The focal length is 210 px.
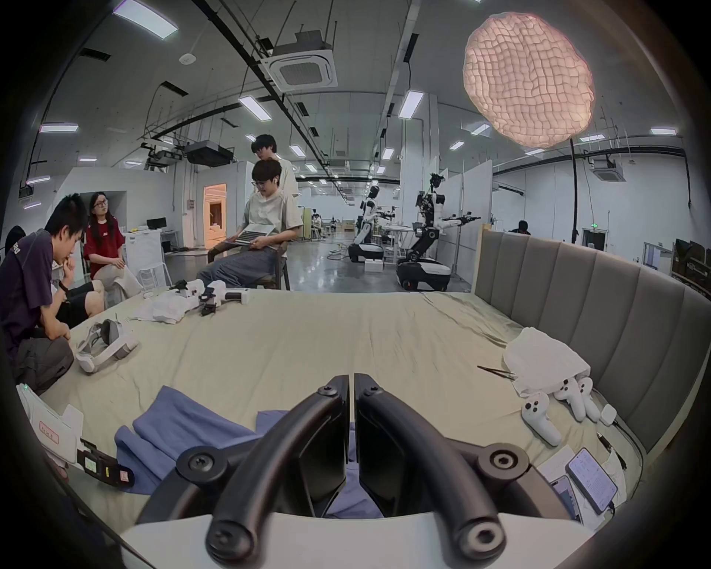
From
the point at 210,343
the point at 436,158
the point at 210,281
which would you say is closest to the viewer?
the point at 210,343

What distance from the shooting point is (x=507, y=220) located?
6406 millimetres

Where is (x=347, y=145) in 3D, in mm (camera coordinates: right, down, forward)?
(-289, -5101, 6627)

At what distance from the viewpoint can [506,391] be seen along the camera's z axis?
0.373 metres

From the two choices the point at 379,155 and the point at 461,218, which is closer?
the point at 461,218

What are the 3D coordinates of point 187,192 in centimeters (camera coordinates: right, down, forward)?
(-581.8, -322.8, 529.9)

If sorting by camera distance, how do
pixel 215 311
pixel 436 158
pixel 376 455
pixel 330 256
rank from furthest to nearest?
pixel 330 256 → pixel 436 158 → pixel 215 311 → pixel 376 455

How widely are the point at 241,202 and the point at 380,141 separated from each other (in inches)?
197.80

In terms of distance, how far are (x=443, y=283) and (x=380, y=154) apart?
5907 mm

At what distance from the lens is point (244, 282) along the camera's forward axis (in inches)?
48.77

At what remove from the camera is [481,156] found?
5.728 meters

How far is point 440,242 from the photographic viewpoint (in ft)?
13.078

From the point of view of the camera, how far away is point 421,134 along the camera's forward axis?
489.9 cm

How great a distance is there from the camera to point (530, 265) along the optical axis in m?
0.610

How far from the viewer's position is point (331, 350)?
0.551 metres

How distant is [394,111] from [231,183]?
574.9cm

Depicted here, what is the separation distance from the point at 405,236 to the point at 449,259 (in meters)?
1.351

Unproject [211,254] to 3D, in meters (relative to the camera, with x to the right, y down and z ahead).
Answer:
(-1.087, -0.232, 1.334)

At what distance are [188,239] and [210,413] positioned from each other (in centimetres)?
781.9

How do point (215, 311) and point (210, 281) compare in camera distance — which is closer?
point (215, 311)

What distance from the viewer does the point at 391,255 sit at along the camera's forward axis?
170.17 inches

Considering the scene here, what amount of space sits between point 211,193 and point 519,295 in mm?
8432
